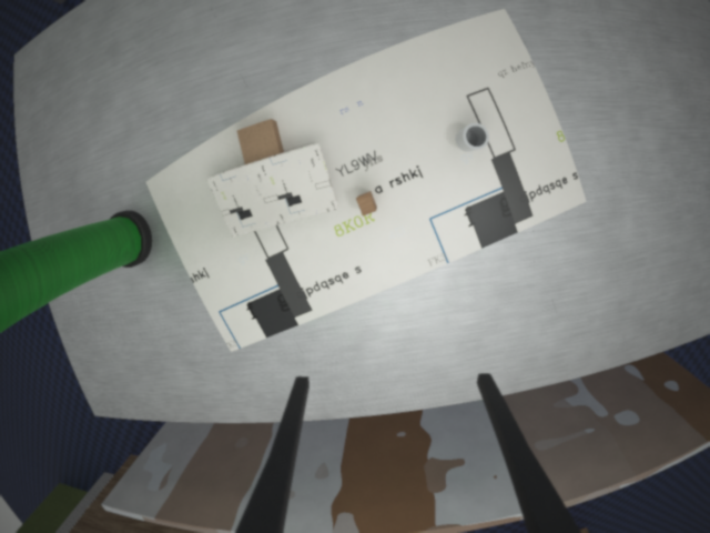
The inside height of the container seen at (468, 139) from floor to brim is 4 centimeters.
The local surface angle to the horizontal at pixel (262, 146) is 0 deg.
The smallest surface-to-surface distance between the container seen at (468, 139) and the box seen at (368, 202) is 13 centimeters.
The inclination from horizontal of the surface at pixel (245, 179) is 20 deg.
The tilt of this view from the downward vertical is 15 deg.
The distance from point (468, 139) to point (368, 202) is 16 centimeters.
